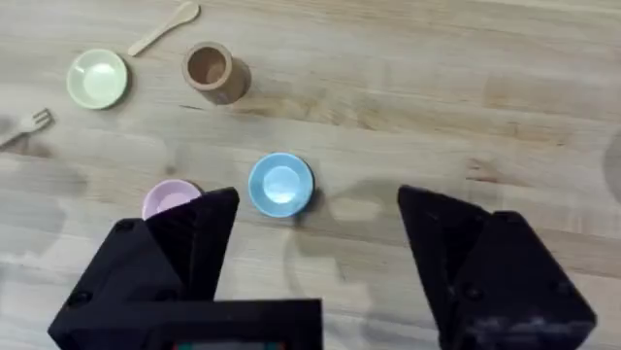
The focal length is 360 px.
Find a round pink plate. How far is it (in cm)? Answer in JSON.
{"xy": [173, 192], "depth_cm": 43.9}
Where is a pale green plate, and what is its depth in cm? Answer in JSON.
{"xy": [98, 71], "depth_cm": 46.1}
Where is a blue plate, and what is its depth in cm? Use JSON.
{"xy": [281, 183], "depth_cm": 43.2}
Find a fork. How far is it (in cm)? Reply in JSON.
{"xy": [33, 122], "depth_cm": 46.4}
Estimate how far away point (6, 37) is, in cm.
47.9
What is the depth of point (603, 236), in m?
0.411
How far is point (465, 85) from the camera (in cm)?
43.7
